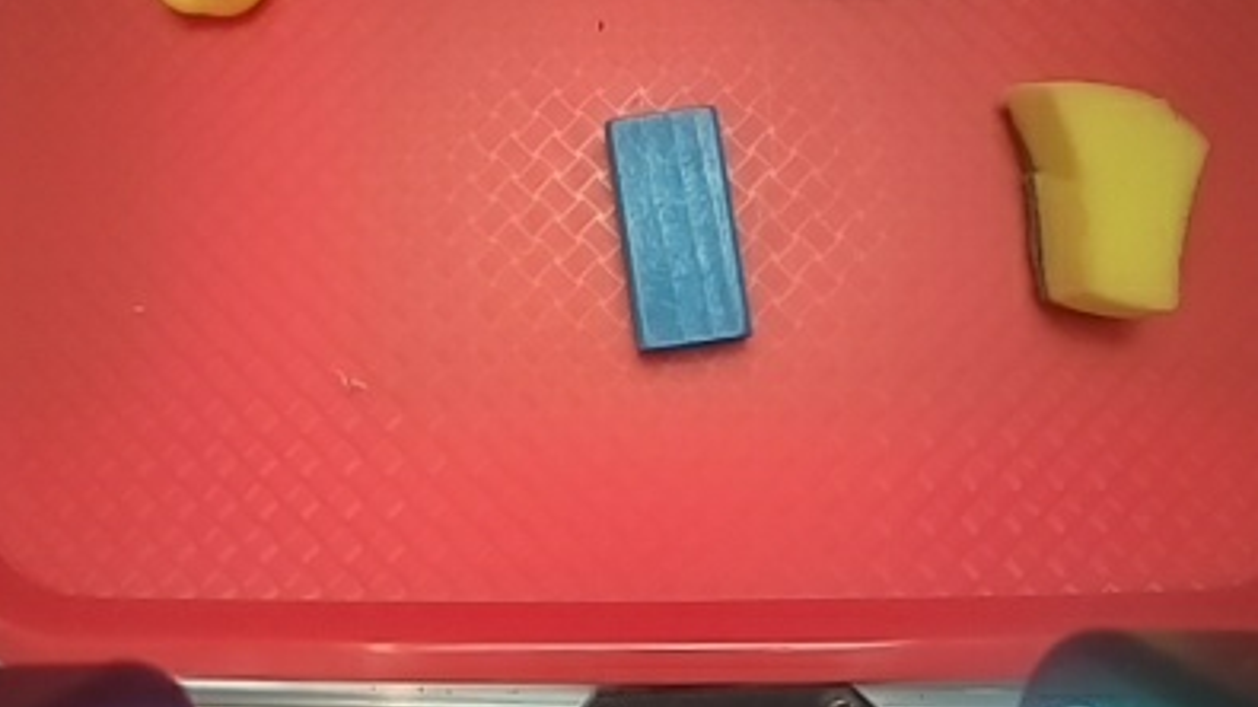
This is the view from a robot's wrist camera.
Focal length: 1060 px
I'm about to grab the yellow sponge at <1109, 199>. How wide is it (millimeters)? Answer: Around 39 mm.
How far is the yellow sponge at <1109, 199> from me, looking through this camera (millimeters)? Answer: Around 251 mm.
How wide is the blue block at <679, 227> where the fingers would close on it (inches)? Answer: Around 1.1 in.
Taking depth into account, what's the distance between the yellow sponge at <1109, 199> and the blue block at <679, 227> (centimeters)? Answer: Around 10.5 cm.
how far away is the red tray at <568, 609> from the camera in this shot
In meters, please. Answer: Around 0.273 m.
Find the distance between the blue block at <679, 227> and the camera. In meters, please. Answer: Around 0.270 m.
